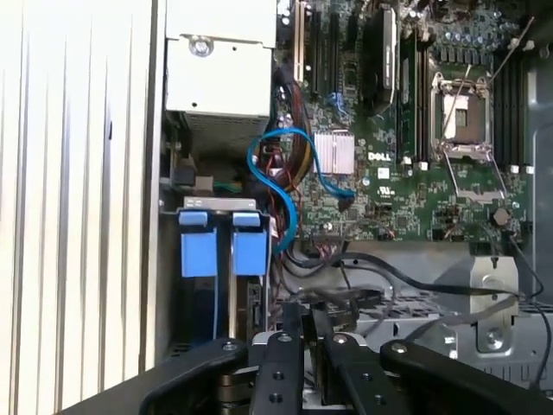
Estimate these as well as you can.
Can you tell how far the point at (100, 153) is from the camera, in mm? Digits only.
350
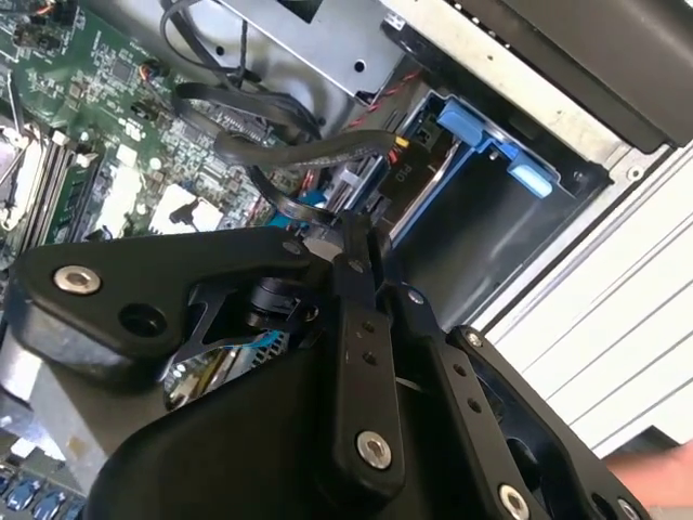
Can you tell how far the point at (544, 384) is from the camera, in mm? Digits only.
384
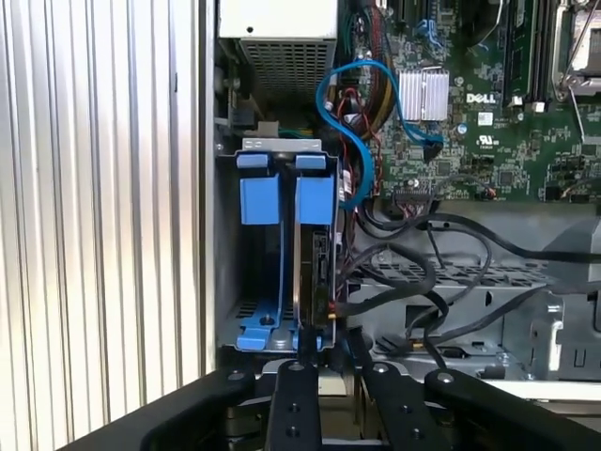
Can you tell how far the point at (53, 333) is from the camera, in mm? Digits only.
375
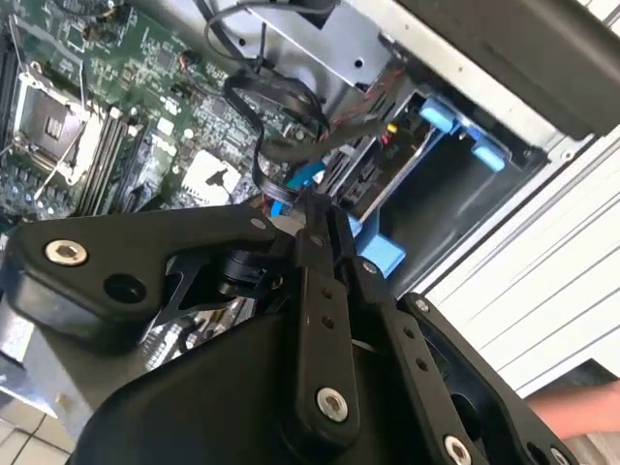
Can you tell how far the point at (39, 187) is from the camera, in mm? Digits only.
410
